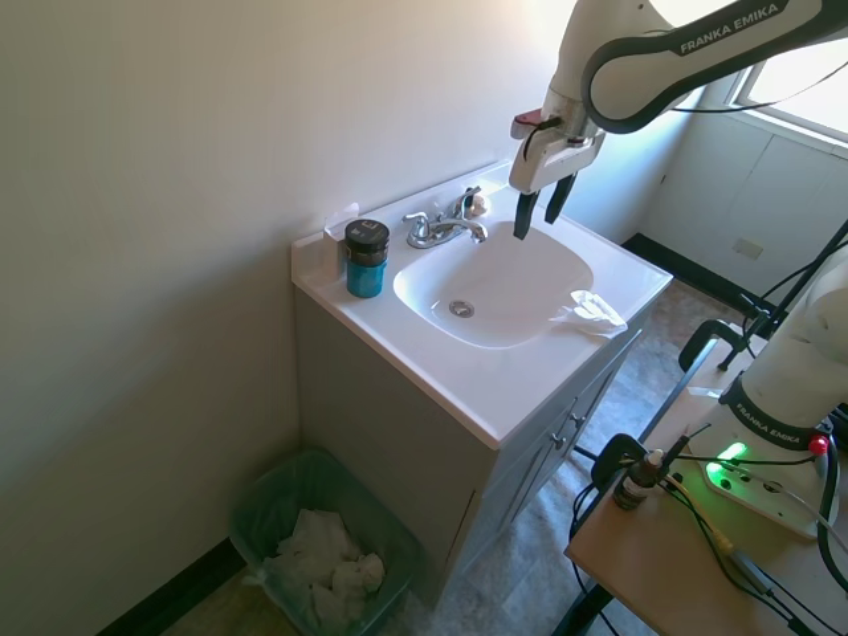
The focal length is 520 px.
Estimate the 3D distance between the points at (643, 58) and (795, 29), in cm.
13.0
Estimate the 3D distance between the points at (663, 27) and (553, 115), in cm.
15.8
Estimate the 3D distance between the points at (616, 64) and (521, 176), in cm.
19.2
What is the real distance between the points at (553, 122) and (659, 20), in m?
0.161
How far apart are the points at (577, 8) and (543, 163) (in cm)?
18.5
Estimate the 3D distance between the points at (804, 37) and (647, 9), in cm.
19.2
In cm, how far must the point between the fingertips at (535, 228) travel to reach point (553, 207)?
4.8
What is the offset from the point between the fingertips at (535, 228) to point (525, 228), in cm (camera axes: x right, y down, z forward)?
-2.7, 0.8, -4.9
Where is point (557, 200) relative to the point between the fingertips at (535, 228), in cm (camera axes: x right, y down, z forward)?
3.4, -4.5, -0.3
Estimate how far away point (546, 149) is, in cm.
70.0
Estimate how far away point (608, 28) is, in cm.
62.8
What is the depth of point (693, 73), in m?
0.532
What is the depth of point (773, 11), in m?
0.481
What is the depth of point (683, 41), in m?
0.524
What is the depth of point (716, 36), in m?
0.509
